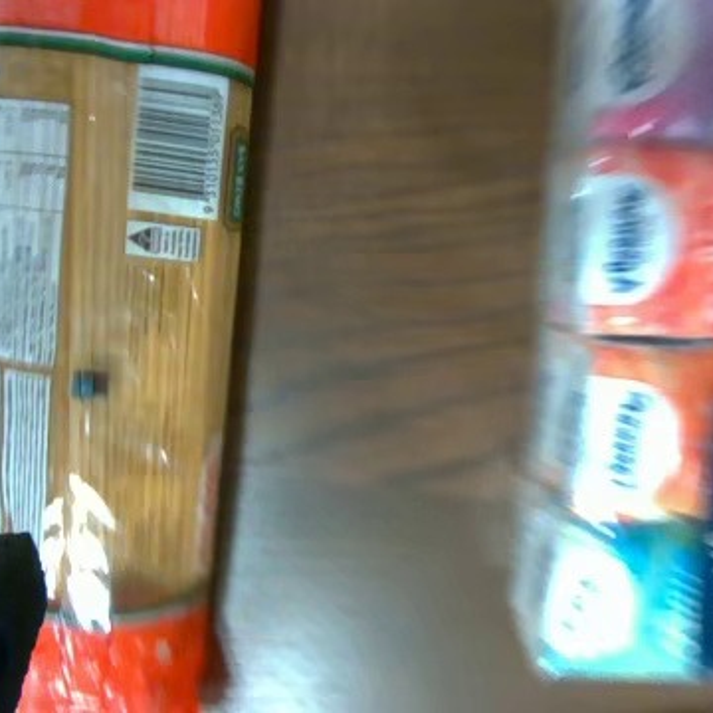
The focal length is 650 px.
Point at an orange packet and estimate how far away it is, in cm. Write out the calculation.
Pixel: (664, 210)
Opposite edges: (656, 336), (665, 148)
Size in pixels = √((665 − 656)² + (336 − 148)²) = 188 px
Real size ≈ 5.1 cm
Distance = focal length × real size / size in pixels = 650 × 5.1 / 188 = 17.6 cm
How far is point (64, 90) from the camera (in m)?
0.192
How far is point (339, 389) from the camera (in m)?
0.239
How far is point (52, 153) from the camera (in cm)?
19.4
